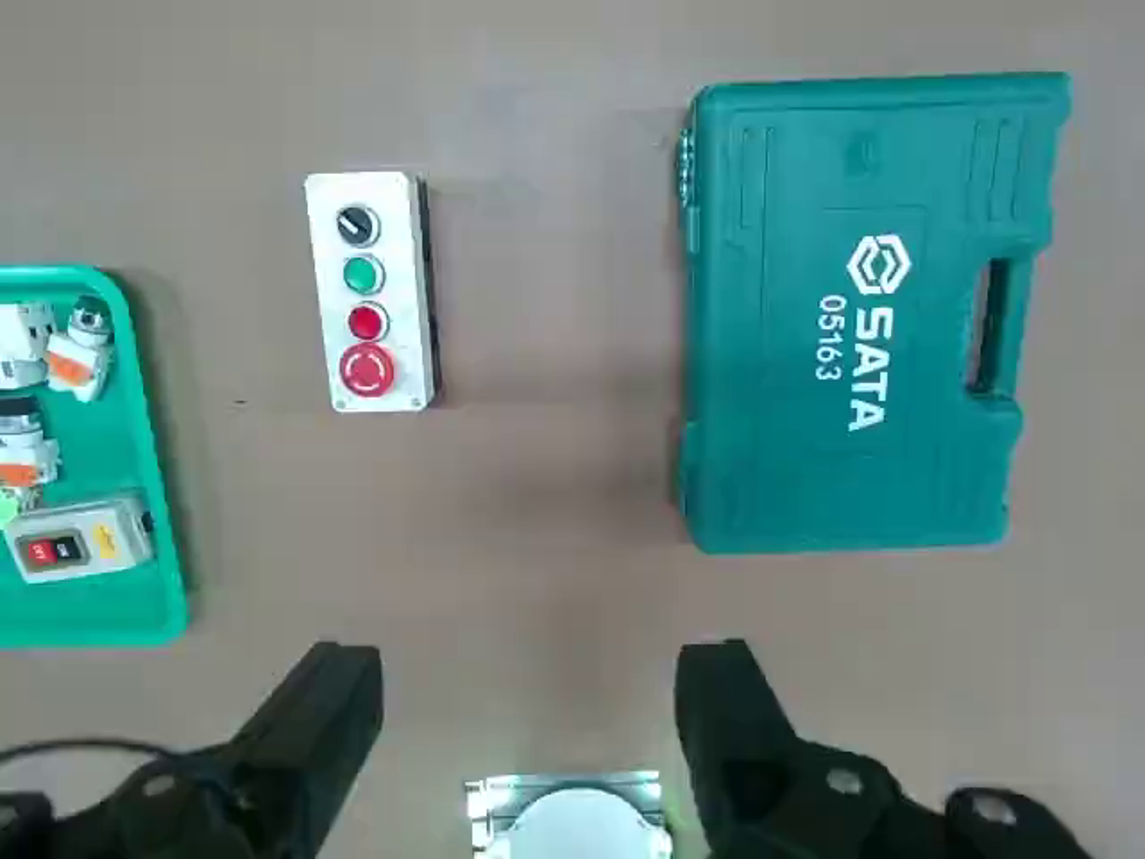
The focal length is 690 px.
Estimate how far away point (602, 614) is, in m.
0.646
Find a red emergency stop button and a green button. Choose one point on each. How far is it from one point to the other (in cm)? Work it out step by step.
Red emergency stop button: at (367, 365), depth: about 49.7 cm
Green button: at (364, 272), depth: about 48.0 cm
Difference across the image: about 6.3 cm
Depth difference = 49.7 - 48.0 = 1.7 cm
Distance = sqrt(difference across the image^2 + depth difference^2) = sqrt(6.3^2 + 1.7^2) = 6.5 cm
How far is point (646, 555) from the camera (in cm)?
62.8
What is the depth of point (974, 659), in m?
0.663
